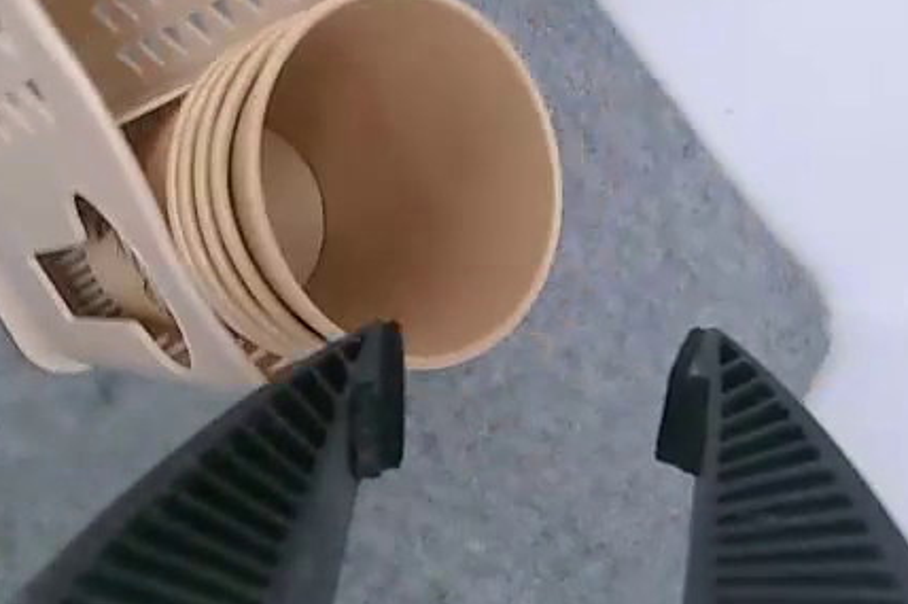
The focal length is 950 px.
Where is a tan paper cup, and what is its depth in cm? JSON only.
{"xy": [408, 102], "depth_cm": 23.0}
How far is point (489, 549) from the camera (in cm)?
44.3
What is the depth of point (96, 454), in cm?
33.0
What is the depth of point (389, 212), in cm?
25.1
